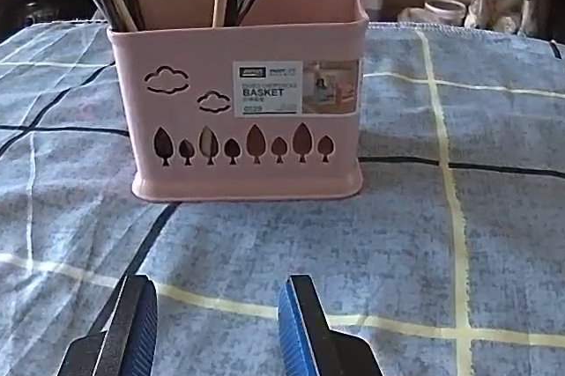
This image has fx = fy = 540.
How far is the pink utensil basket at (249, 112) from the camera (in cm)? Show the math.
Actual size ≈ 13.7 cm
Edges: (119, 76), (360, 70)
Apparent size = √((360 − 119)² + (76 − 70)²) = 241 px
Depth = focal length × actual size ÷ apparent size = 540 × 13.7 ÷ 241 = 30.7 cm
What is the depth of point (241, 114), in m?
0.31
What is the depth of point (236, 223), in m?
0.31
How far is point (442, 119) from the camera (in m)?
0.40
